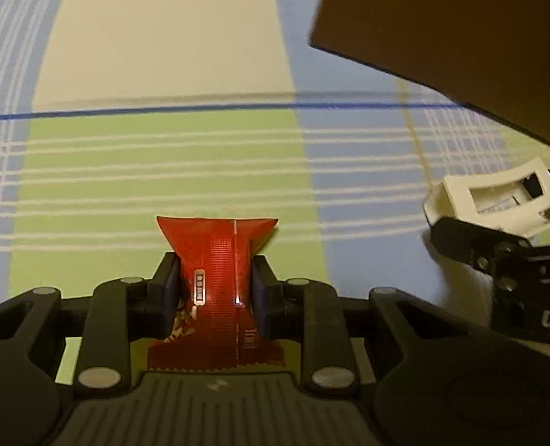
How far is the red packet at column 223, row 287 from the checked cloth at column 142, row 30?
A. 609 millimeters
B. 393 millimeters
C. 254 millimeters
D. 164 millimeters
D.
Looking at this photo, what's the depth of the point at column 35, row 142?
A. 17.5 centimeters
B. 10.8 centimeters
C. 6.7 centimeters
A.
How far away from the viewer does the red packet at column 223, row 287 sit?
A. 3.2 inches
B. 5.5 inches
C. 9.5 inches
B.
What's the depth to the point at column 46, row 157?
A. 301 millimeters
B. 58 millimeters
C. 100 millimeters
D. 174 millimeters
D.
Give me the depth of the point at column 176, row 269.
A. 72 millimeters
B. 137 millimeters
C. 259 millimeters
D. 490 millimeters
B.
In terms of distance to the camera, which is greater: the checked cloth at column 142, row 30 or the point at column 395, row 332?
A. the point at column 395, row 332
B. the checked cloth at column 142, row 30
B.
